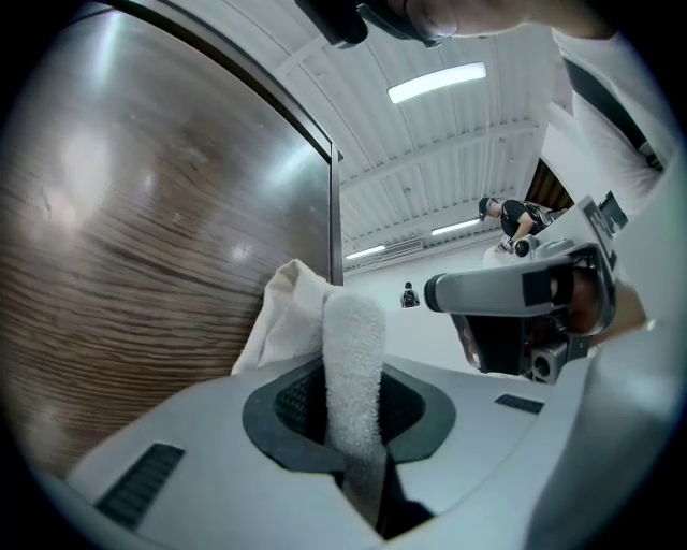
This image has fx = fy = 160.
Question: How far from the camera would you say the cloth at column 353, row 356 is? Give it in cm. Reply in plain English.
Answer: Seen from the camera, the cloth at column 353, row 356 lies at a depth of 7.3 centimetres.

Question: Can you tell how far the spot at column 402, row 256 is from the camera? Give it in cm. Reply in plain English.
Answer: Along the camera's viewing axis, the spot at column 402, row 256 is 492.5 centimetres out.

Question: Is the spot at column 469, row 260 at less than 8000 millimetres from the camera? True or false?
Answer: true

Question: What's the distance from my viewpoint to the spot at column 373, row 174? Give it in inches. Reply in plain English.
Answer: The spot at column 373, row 174 appears at a camera distance of 96.6 inches.

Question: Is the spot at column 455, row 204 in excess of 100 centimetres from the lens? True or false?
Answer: true

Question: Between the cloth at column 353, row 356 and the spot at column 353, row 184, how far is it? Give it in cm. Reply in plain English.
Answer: Taking depth into account, the spot at column 353, row 184 and the cloth at column 353, row 356 are 301.5 centimetres apart.

